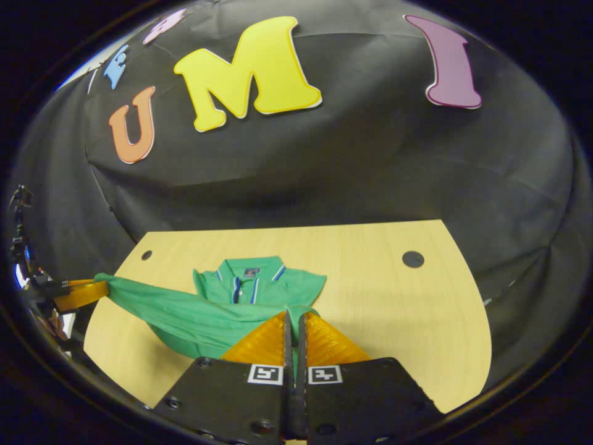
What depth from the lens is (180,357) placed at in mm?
256

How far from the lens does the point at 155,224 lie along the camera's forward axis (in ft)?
2.53

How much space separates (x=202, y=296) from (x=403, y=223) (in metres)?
0.57

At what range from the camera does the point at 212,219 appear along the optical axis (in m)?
0.67

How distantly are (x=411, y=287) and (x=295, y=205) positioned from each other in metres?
0.38

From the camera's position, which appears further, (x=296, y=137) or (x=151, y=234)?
(x=151, y=234)

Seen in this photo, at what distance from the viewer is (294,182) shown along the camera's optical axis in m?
0.50

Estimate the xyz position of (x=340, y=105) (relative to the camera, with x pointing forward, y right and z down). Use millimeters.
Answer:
(324, 88, -266)

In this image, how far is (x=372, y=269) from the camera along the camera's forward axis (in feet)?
1.31

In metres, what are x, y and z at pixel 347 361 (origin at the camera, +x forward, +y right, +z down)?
(0.070, 0.025, 0.076)

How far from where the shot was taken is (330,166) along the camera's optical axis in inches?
17.52

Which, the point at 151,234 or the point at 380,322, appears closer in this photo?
the point at 380,322

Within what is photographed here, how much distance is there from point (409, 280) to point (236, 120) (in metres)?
0.56

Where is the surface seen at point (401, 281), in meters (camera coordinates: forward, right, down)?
(0.354, 0.220, 0.138)

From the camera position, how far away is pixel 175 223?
734 mm

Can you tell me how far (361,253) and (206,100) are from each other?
58.1cm

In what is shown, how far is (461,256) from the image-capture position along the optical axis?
0.36 m

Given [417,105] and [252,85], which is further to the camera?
[252,85]

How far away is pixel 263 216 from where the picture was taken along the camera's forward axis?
608mm

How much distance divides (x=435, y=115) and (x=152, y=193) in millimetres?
941

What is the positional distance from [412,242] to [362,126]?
337 millimetres

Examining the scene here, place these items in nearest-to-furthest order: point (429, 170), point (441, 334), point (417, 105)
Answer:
1. point (441, 334)
2. point (417, 105)
3. point (429, 170)

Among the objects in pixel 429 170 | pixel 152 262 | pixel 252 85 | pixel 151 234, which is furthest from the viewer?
pixel 151 234
